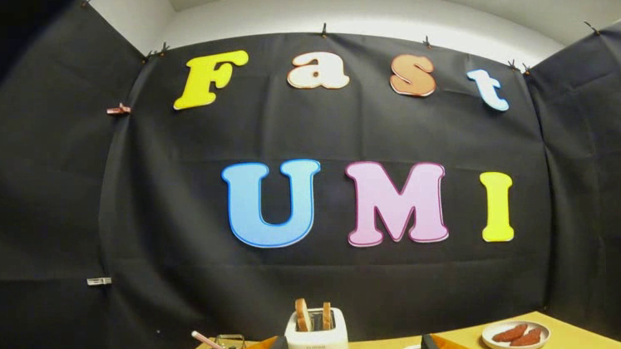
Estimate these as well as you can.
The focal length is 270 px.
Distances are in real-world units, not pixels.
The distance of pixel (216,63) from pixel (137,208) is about 0.716 m.
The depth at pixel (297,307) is 0.501 m.
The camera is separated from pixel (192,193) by 0.837 m.
